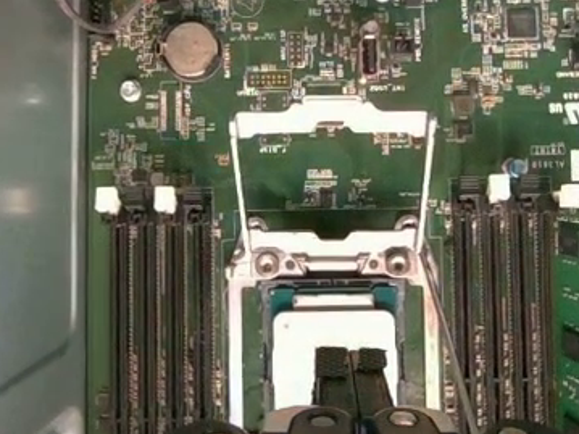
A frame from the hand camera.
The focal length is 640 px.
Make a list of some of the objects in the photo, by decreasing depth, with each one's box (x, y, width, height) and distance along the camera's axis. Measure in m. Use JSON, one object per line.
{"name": "black memory slot", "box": [163, 208, 26, 224], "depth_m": 0.231}
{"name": "black memory slot", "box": [184, 192, 35, 227], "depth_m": 0.230}
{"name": "black memory slot", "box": [490, 205, 31, 213], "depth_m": 0.229}
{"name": "black memory slot", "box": [518, 207, 30, 216], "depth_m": 0.227}

